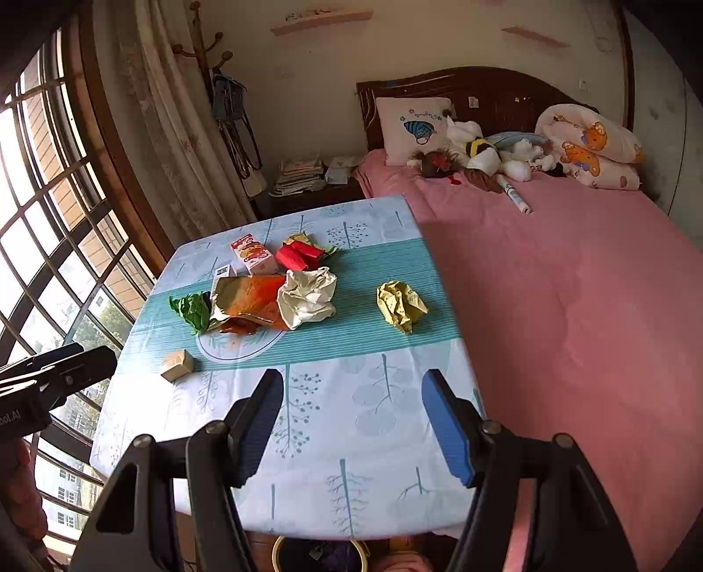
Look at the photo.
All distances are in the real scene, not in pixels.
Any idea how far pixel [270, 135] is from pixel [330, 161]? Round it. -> ~39 centimeters
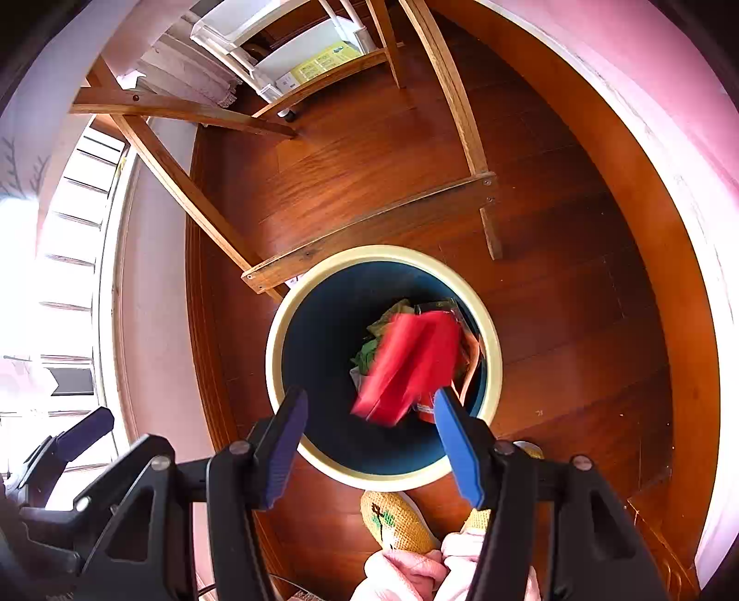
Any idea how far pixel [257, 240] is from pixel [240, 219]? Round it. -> ~11 centimeters
